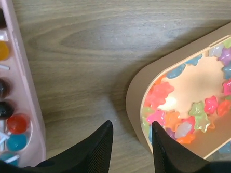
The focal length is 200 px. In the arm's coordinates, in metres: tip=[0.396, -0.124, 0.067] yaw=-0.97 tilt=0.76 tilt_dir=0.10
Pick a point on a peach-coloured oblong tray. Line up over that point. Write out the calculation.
Peach-coloured oblong tray: pixel (134, 89)
Where the gripper would land: (111, 108)
Offset right in the image ≈ 0.012 m
Offset up in the image ≈ 0.022 m
Image right, in the arm's axes = (cos(yaw), sin(yaw)) = (cos(-0.97), sin(-0.97)) = (0.565, -0.825)
Image up, in the arm's axes = (-sin(yaw), cos(yaw)) = (0.825, 0.565)
Move = offset right × image right + offset up × image up = 0.012 × (0.565, -0.825) + 0.022 × (0.825, 0.565) = (0.025, 0.003) m
Target = tip + move = (0.396, -0.124) + (0.025, 0.003) = (0.421, -0.121) m
Distance to move = √(0.025² + 0.003²) = 0.025 m
Lined up to begin with (within 0.02 m)? 0.025 ≥ 0.02, so no
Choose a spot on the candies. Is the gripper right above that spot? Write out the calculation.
Candies: pixel (229, 87)
Where the gripper would land: (111, 108)
Offset right in the image ≈ 0.140 m
Offset up in the image ≈ 0.012 m
Image right, in the arm's axes = (cos(yaw), sin(yaw)) = (cos(-0.97), sin(-0.97)) = (0.565, -0.825)
Image up, in the arm's axes = (-sin(yaw), cos(yaw)) = (0.825, 0.565)
Move = offset right × image right + offset up × image up = 0.140 × (0.565, -0.825) + 0.012 × (0.825, 0.565) = (0.089, -0.109) m
Target = tip + move = (0.396, -0.124) + (0.089, -0.109) = (0.485, -0.233) m
Distance to move = √(0.089² + (-0.109)²) = 0.141 m
Lined up (within 0.02 m)? 0.141 ≥ 0.02, so no
